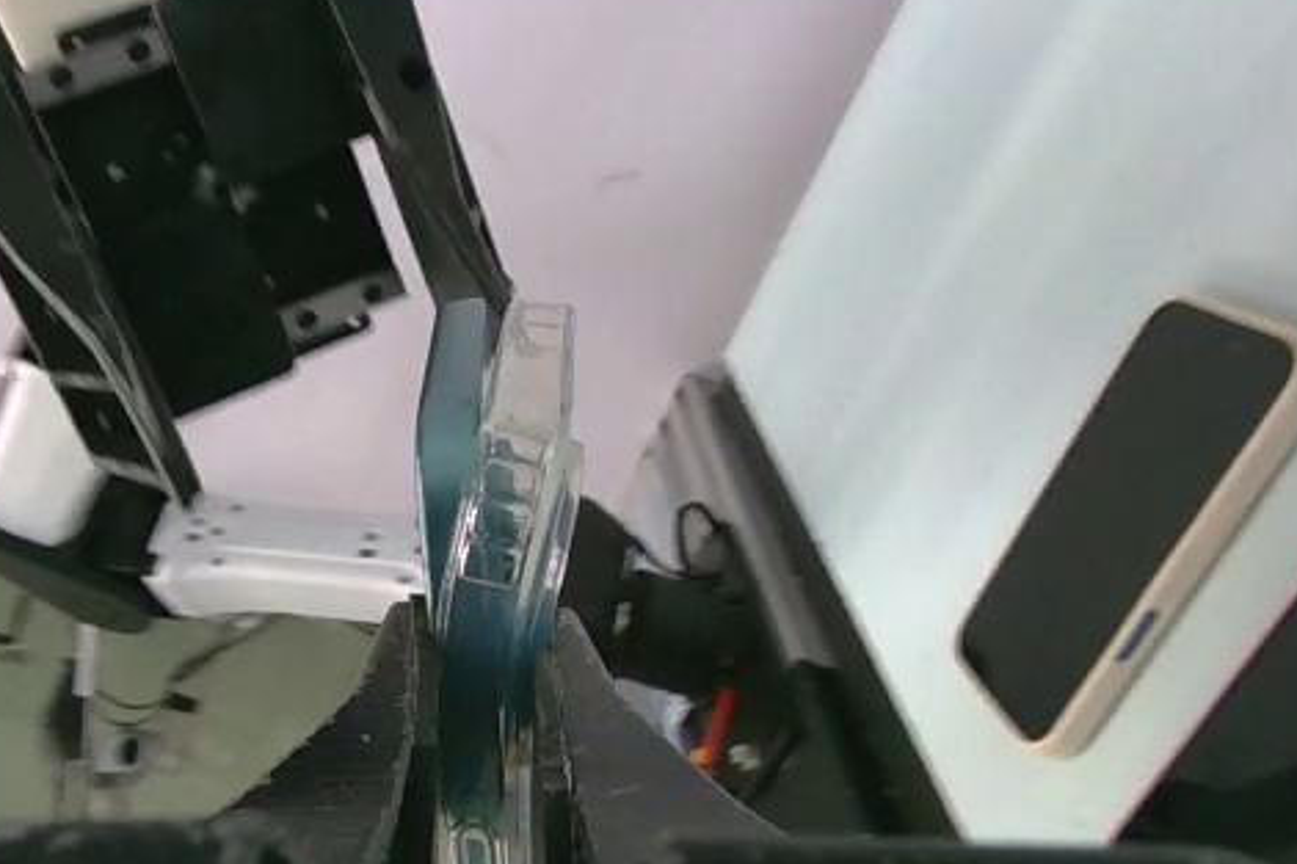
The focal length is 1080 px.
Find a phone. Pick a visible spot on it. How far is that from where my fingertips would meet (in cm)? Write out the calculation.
Where the fingertips would meet: at (494, 620), depth ≈ 14.9 cm
Phone: at (1218, 387), depth ≈ 32.1 cm
Forward = object depth - fingertip depth = 32.1 - 14.9 = 17.2 cm
Right of the fingertips ≈ 21.6 cm
Down from the fingertips ≈ -5.0 cm
Distance = sqrt(forward^2 + right^2 + down^2) = sqrt(17.2^2 + 21.6^2 + (-5.0)^2) = 28.1 cm
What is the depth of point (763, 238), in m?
0.805
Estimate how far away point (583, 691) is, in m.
0.107
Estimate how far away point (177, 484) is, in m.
0.224
